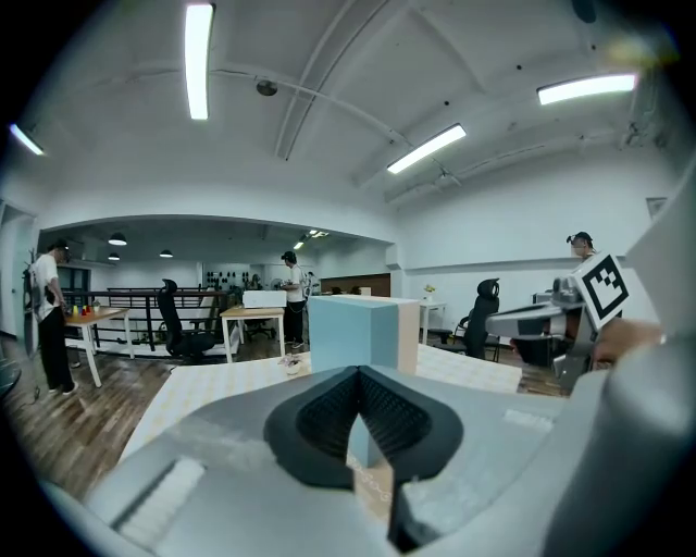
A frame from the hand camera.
[request] Farther one, the surface at (432, 337) or the blue slab seen at (350, 333)?
(A) the blue slab seen at (350, 333)
(B) the surface at (432, 337)
[reply] (B)
[request] Estimate depth: the surface at (324, 326).
(A) 0.17 metres
(B) 0.09 metres
(C) 0.33 metres
[reply] (C)
[request] Camera-wise, the surface at (390, 232) or the surface at (264, 350), which is closer?
(A) the surface at (264, 350)
(B) the surface at (390, 232)
[reply] (A)
[request] what depth is the surface at (463, 357) at
(A) 0.40 metres
(B) 0.65 metres
[reply] (B)
